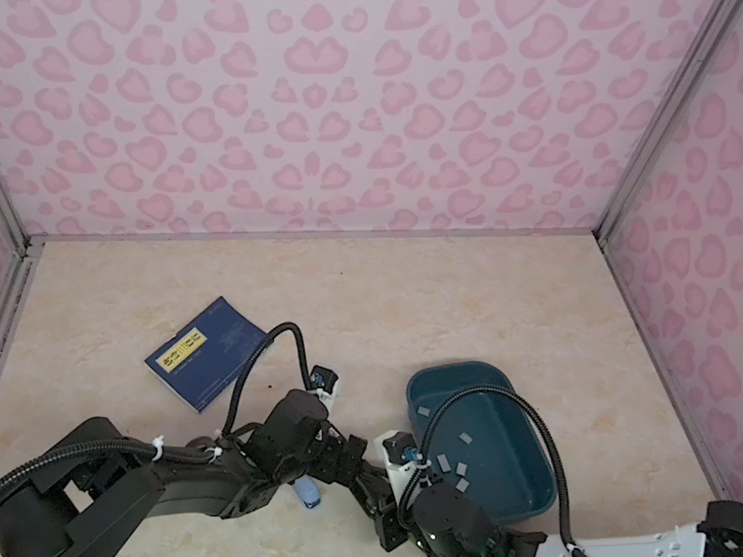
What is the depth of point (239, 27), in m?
0.950
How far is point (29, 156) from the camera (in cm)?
112.3
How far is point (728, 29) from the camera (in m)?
0.908
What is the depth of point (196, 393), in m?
0.999
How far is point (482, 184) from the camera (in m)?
1.185
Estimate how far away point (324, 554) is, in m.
0.845
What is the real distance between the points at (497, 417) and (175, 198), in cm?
70.3
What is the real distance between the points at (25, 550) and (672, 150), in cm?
114.8
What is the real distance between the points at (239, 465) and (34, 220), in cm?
80.3
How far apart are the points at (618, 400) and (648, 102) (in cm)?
50.8
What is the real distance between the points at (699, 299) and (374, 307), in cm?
53.4
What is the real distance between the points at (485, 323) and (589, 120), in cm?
39.5
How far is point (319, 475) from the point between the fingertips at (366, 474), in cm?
7.2
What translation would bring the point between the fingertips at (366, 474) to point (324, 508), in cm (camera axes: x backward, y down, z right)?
-3.4, 5.9, -5.6
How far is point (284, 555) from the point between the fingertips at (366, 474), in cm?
15.7
